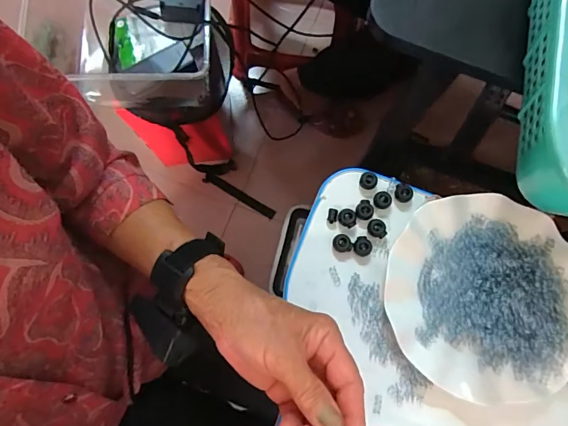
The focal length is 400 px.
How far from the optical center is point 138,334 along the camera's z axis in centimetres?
43.2

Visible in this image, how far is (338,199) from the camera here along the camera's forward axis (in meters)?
0.404

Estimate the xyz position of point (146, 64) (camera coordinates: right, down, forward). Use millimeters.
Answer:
(-254, -275, 735)

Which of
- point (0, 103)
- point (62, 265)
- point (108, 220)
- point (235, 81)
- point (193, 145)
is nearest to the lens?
point (0, 103)

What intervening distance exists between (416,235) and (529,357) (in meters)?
0.143

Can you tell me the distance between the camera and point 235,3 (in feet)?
3.134

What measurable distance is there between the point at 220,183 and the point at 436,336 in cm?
80.9

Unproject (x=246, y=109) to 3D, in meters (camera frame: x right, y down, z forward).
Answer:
(-0.109, -0.302, 1.156)

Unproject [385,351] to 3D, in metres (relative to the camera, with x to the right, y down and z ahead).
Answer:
(0.096, 0.130, 0.376)

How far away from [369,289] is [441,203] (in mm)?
108

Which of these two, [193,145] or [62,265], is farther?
[193,145]

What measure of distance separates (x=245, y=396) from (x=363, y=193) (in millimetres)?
308

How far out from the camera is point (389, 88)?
96.6 cm

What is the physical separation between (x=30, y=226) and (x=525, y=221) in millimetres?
416

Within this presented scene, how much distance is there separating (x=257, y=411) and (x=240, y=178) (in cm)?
72.8

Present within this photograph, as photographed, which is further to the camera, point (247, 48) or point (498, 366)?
point (247, 48)

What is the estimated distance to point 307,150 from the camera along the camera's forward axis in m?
1.124

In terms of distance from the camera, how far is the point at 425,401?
1.208ft

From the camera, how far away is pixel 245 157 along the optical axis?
113.6 cm

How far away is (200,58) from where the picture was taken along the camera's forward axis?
777 millimetres

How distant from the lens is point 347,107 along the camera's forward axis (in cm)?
104.3

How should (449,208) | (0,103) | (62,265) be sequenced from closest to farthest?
(0,103) < (62,265) < (449,208)
